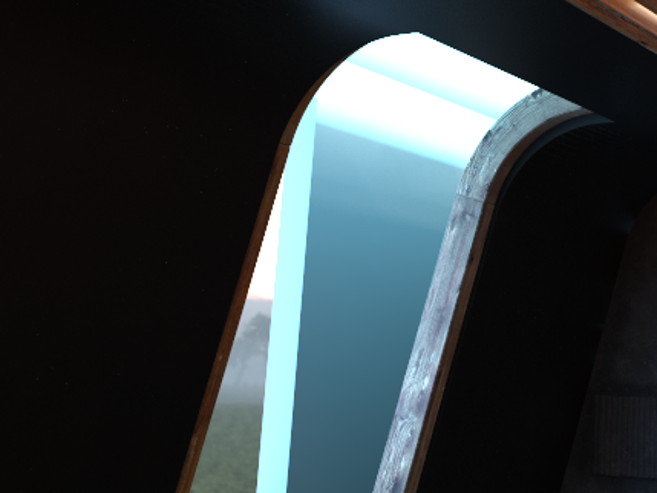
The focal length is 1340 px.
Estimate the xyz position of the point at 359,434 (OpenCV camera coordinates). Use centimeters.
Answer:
(19, 105, 791)

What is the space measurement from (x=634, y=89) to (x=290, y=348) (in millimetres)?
2615

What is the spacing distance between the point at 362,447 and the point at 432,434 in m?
1.09

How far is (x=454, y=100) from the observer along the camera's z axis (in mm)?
8677

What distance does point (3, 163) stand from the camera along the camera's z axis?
14.7 feet

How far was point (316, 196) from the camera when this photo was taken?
7.60 m

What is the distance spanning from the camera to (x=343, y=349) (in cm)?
780

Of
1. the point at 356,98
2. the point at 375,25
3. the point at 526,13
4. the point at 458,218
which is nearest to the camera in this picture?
the point at 526,13

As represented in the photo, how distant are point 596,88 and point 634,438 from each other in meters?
2.80

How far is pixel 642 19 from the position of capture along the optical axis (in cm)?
439

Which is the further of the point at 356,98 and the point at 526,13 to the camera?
the point at 356,98

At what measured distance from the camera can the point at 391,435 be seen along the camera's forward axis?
22.7 ft

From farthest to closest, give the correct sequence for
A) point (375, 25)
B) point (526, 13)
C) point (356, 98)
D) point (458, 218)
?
point (356, 98)
point (458, 218)
point (375, 25)
point (526, 13)

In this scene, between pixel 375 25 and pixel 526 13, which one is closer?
pixel 526 13

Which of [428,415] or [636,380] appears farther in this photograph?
[636,380]

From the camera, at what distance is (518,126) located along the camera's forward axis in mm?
6692

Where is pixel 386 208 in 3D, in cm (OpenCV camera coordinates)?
(35, -23, 815)

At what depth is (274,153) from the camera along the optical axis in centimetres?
544

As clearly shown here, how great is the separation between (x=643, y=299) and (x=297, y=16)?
3811mm

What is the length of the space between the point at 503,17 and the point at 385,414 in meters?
3.79

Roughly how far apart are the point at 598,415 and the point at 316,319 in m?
1.81

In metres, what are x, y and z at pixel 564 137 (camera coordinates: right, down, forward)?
(1.19, -0.54, 6.71)

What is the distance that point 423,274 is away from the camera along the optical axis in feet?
27.8
